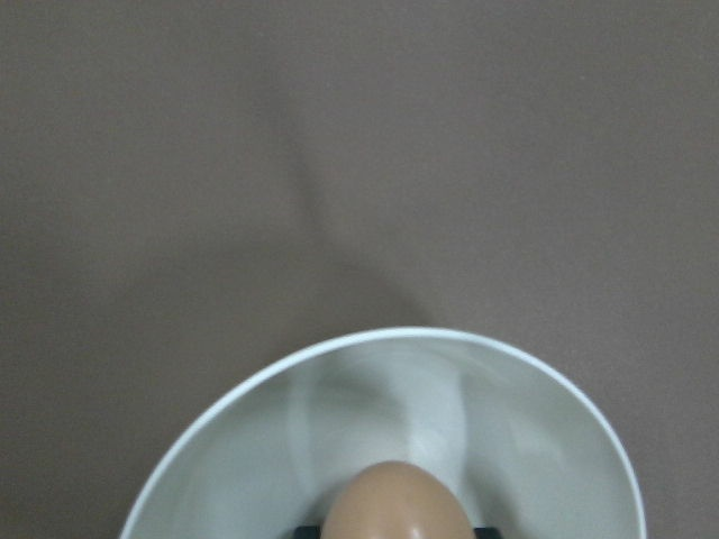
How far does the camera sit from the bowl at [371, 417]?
154 millimetres.
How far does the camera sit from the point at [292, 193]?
152 millimetres.
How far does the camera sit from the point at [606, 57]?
166 millimetres.
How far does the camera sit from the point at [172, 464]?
137 millimetres.
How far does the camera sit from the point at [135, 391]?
149 millimetres.
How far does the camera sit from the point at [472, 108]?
159 millimetres.
